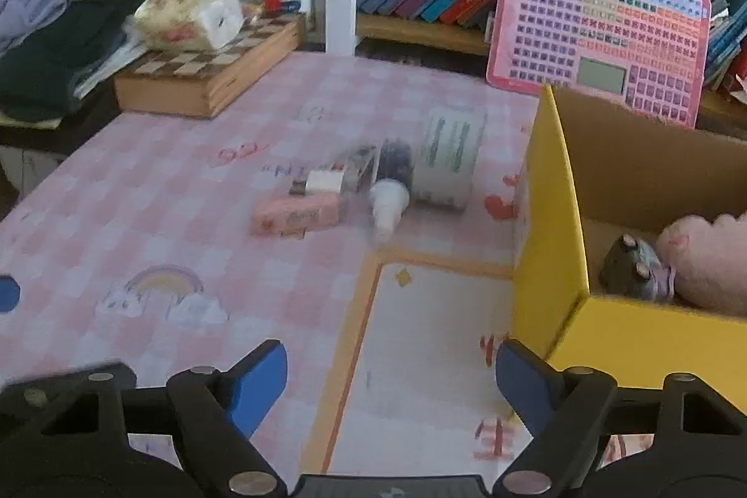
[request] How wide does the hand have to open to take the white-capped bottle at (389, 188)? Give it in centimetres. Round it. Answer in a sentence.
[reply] The physical width of the white-capped bottle at (389, 188) comes out to 3 centimetres.
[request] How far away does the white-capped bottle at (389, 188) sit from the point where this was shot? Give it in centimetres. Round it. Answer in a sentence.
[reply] The white-capped bottle at (389, 188) sits 37 centimetres from the camera.
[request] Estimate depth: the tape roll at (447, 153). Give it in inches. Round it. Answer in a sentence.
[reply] The z-distance from the camera to the tape roll at (447, 153) is 14 inches.
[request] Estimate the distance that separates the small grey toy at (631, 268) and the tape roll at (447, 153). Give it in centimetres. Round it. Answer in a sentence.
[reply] distance from the small grey toy at (631, 268) to the tape roll at (447, 153) is roughly 16 centimetres
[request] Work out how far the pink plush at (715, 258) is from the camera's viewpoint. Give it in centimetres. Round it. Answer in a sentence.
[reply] In this image, the depth of the pink plush at (715, 258) is roughly 29 centimetres.
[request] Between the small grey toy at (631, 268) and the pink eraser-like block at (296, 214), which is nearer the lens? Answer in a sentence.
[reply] Looking at the pink eraser-like block at (296, 214) and the small grey toy at (631, 268), the camera sits closer to the small grey toy.
